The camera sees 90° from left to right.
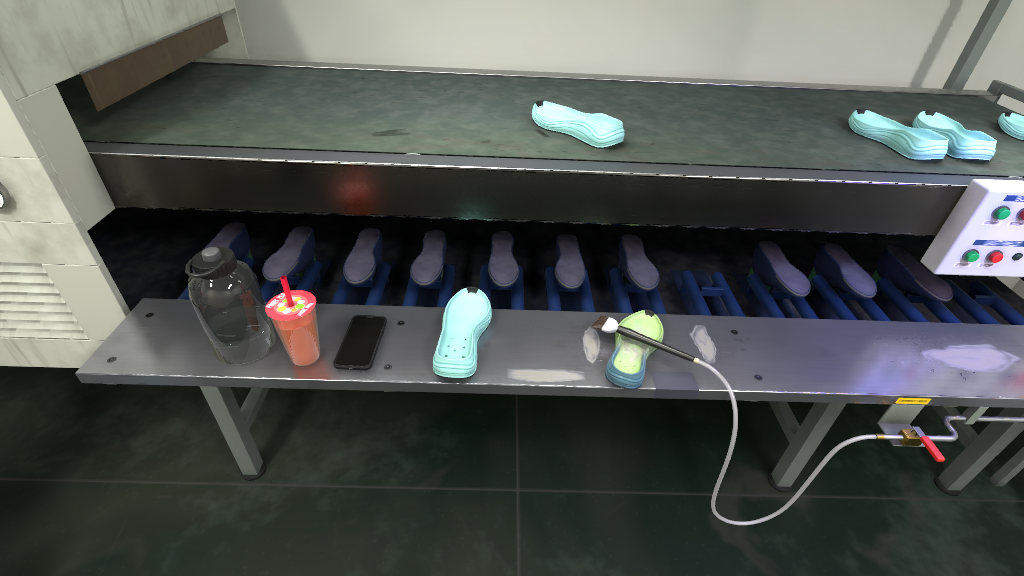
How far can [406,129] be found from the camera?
4.157ft

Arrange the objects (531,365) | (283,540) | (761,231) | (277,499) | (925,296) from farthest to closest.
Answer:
(761,231), (277,499), (283,540), (925,296), (531,365)

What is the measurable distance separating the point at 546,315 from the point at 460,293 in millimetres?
213

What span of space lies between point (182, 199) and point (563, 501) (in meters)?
1.402

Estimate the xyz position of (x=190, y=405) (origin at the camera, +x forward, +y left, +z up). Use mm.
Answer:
(1959, 1225, -448)

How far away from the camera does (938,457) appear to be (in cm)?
101.1

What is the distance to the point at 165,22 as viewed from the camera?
130.3 cm

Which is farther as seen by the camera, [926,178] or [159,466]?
[159,466]

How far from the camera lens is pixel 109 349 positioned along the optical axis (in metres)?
1.086

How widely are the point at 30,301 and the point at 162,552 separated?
84.1cm

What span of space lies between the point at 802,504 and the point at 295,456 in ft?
5.737

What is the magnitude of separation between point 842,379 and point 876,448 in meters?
1.134

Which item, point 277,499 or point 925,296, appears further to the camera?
point 277,499

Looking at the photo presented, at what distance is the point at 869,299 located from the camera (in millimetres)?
1397

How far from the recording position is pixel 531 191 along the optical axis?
1.133 meters

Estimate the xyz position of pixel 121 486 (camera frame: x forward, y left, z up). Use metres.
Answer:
(1.690, 1.284, -0.652)

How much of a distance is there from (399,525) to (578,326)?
935mm

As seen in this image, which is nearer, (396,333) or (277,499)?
(396,333)

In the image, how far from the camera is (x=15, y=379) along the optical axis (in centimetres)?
202.4

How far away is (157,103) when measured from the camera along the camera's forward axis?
1.339 m

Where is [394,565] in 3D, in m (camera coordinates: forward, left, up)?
(1.529, 0.349, -0.825)

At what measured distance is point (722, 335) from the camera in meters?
1.200

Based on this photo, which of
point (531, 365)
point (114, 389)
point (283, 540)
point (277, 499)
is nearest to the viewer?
point (531, 365)
